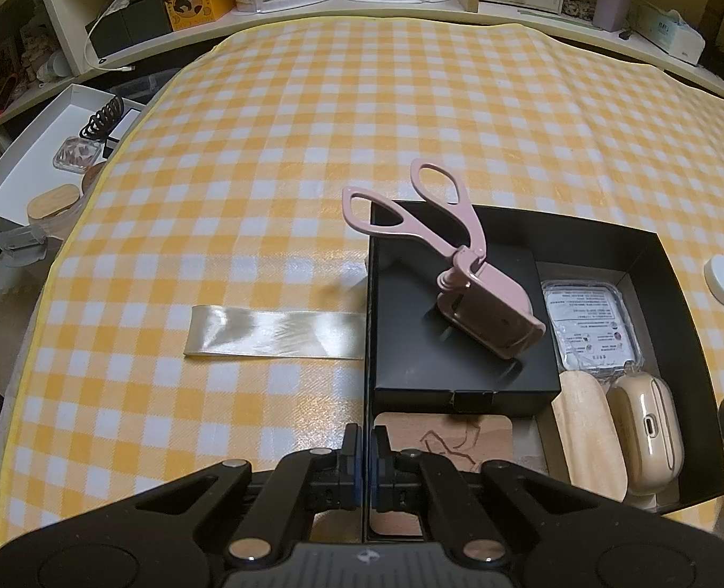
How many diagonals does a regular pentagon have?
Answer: A regular pentagon has five diagonals.
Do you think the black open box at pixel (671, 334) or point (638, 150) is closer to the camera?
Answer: The black open box at pixel (671, 334)
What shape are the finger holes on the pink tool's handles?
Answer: They are elongated, rounded loops, a bit like teardrops.
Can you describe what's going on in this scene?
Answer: A dark gripper reaches over a table covered with a yellow and white checked cloth, right at the edge of an open black box. The box holds a smaller black box with a pink scissor-handled tool on top, along with a beige case, wooden-looking pieces and a clear packet. A shiny pale ribbon lies on the cloth beside it, and there are shelves and other containers around the table.
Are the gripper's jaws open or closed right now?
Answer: The gripper's jaws look nearly closed, with the thin edge of the box between them.
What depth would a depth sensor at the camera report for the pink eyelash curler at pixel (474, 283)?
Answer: 16.6 cm
